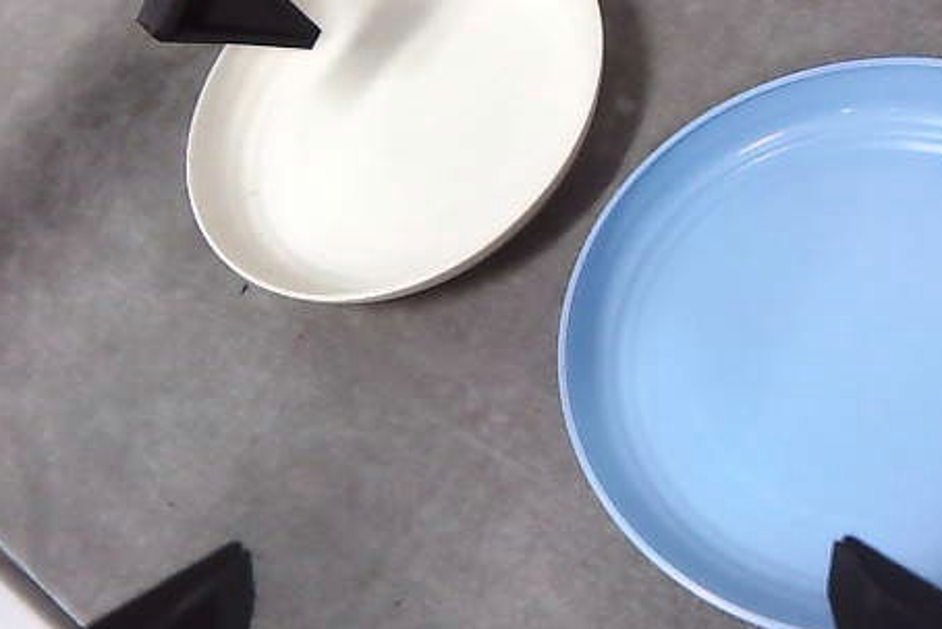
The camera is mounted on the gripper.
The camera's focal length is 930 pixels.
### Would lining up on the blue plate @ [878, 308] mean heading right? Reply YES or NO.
YES

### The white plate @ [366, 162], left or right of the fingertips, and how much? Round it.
Left 3 in

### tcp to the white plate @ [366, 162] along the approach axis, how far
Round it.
13 in

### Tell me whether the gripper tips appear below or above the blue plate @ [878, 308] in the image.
Below

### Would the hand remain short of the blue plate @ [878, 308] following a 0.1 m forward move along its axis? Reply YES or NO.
YES

